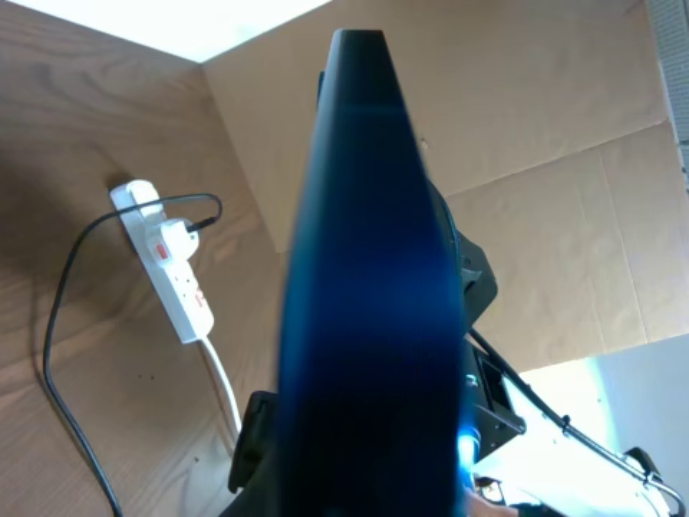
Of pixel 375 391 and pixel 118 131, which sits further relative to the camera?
pixel 118 131

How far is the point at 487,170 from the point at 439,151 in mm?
95

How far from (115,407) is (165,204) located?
292 mm

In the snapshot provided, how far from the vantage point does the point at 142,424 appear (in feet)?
1.546

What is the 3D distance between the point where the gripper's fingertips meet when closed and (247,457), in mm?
133

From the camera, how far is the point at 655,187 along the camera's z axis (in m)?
0.828

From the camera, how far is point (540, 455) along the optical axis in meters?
0.302

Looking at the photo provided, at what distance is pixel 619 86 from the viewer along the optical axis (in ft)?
2.600

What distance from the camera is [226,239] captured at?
0.785m

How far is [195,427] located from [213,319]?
134 millimetres

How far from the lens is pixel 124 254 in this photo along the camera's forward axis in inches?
20.66

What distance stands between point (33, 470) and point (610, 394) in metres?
4.206

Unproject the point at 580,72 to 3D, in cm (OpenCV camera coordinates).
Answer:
(40.7, -32.1, 79.5)

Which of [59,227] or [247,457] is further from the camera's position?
[59,227]

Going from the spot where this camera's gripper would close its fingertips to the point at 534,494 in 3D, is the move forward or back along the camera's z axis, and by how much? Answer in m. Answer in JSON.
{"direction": "forward", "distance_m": 0.224}

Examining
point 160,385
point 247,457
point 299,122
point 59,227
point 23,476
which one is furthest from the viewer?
point 299,122

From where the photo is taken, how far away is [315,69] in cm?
87.4

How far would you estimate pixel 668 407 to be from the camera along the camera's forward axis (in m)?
3.653

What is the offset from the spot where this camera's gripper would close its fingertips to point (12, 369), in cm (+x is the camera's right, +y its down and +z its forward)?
(-25.7, 5.2, 26.3)

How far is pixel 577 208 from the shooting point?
860mm

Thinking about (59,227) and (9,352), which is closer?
(9,352)

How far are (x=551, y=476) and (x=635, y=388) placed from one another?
13.398 ft

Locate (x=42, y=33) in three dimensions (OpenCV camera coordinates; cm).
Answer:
(-33.2, -24.7, 51.0)

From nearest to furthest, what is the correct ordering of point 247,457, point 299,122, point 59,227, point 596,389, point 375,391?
point 375,391
point 247,457
point 59,227
point 299,122
point 596,389

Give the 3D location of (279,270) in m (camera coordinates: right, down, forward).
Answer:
(-0.136, 0.025, 0.978)

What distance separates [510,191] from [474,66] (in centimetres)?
23.4

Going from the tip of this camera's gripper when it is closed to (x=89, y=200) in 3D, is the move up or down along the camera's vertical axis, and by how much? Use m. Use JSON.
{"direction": "up", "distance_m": 0.096}
